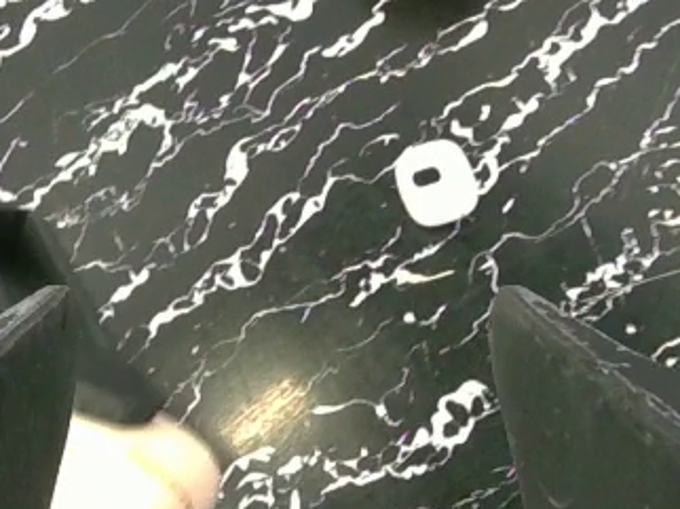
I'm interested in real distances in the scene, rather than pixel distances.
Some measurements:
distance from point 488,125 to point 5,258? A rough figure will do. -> 0.38 meters.
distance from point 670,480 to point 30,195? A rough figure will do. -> 0.55 meters.
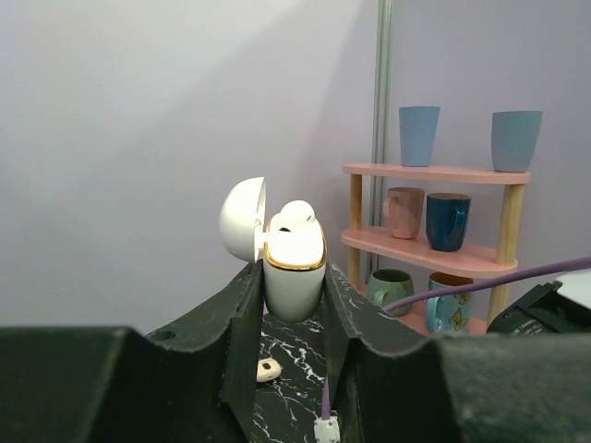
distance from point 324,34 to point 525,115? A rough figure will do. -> 0.49 meters.
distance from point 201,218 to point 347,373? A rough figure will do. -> 0.71 meters.
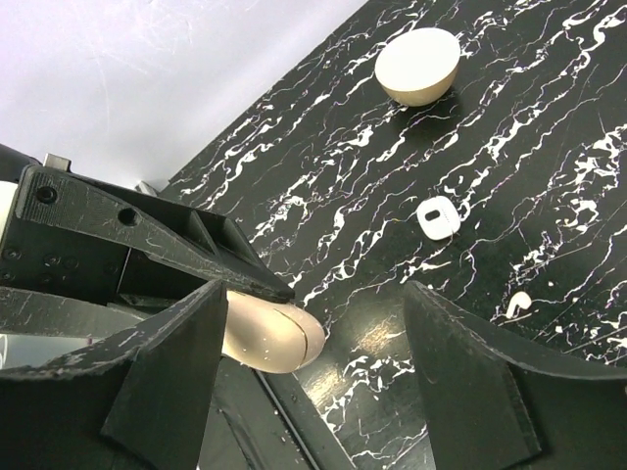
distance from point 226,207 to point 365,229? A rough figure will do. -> 0.25 meters.
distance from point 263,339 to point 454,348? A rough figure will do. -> 0.07 meters.
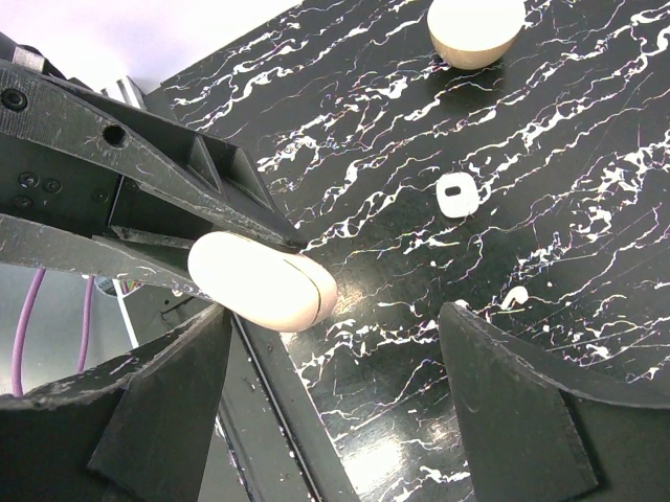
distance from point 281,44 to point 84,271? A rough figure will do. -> 0.57 meters.
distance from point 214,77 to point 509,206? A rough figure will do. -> 0.47 meters.
